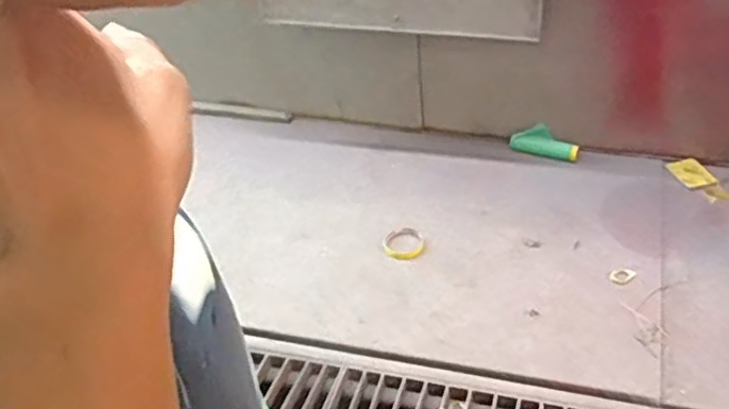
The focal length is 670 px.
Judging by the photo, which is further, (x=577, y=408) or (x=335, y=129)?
(x=335, y=129)

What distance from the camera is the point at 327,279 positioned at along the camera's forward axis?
129.7 centimetres

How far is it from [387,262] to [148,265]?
110.5 cm

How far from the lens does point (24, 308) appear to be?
0.687 ft

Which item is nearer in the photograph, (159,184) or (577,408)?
(159,184)

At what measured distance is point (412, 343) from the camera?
45.39 inches

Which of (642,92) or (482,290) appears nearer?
(482,290)

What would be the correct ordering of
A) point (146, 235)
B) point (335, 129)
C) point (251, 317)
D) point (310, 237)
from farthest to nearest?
point (335, 129)
point (310, 237)
point (251, 317)
point (146, 235)

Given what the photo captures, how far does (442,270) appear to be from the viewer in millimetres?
1288

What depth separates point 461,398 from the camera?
1.071 metres

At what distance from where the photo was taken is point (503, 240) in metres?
1.318

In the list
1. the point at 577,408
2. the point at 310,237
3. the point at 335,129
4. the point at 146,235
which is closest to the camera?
the point at 146,235

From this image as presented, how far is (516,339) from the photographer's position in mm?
1130

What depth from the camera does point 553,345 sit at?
1.113m

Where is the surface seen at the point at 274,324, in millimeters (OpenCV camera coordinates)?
(-157, 216, 1214)

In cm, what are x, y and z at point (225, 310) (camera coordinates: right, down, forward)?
(-7.8, 6.1, 39.2)

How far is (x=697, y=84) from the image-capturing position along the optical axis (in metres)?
1.355

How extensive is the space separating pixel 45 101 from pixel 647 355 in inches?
41.42

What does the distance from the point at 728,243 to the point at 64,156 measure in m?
1.281

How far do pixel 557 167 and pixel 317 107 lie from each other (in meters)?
0.626

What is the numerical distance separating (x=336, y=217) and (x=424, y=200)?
0.193 meters

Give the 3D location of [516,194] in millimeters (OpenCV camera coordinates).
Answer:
(329, -21, 1414)

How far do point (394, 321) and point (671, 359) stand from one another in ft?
1.577
